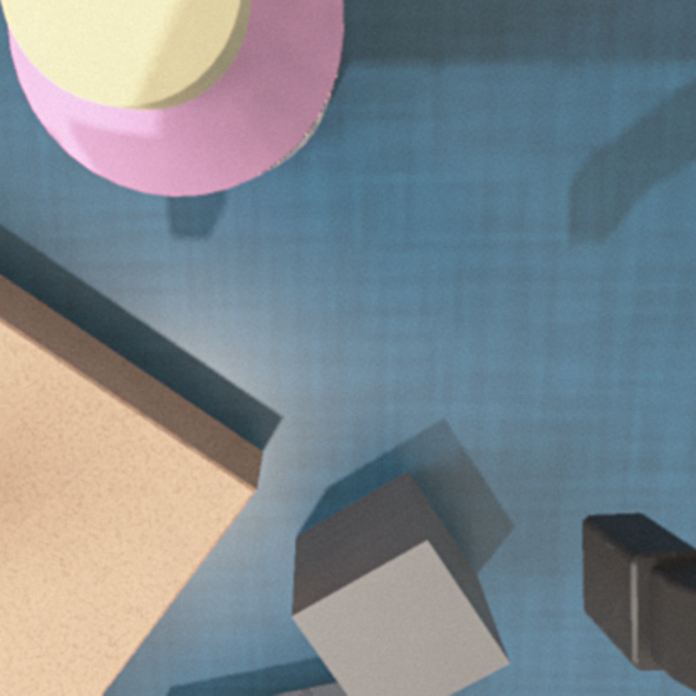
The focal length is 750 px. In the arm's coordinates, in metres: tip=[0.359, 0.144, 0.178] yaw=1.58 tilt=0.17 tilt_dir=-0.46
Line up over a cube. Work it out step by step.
Cube: at (393, 599)
Going straight down, the gripper lands at: (293, 375)
Offset right in the image: about 0.026 m
Offset up in the image: about -0.047 m
Image right, in the arm's axes = (cos(yaw), sin(yaw)) = (cos(1.58), sin(1.58)) = (-0.009, 1.000)
Image up, in the arm's axes = (-sin(yaw), cos(yaw)) = (-1.000, -0.009)
Move = offset right * image right + offset up * image up = 0.026 * (-0.009, 1.000) + (-0.047) * (-1.000, -0.009) = (0.047, 0.026) m
Target = tip + move = (0.359, 0.144) + (0.047, 0.026) = (0.406, 0.170) m
Length of the move = sqrt(0.047^2 + 0.026^2) = 0.054 m
Lined up before the move (within 0.02 m)? 0.054 >= 0.02, so no
